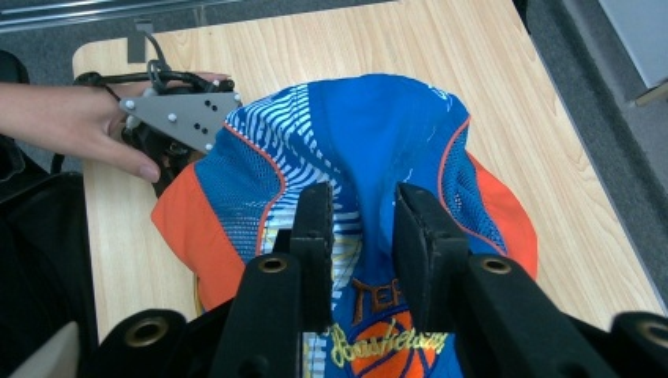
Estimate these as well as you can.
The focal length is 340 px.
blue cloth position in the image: (371, 213)
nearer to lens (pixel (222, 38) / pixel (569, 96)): pixel (222, 38)
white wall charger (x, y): can't see any white wall charger
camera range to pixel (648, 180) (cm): 116.7
